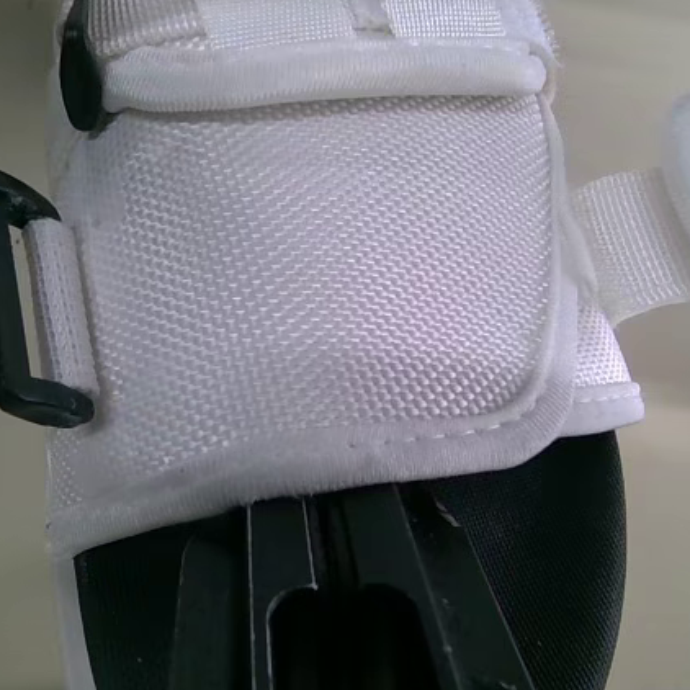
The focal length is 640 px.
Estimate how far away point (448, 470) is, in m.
0.071
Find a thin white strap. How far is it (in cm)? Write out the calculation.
Location: (651, 268)
Endpoints: (621, 174), (664, 305)
Size in the image = √((664 − 621)² + (305 − 174)²) = 138 px
Real size ≈ 2.3 cm
Distance from the camera = focal length × real size / size in the image = 640 × 2.3 / 138 = 10.7 cm
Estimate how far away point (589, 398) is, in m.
0.085
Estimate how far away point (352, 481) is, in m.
0.068
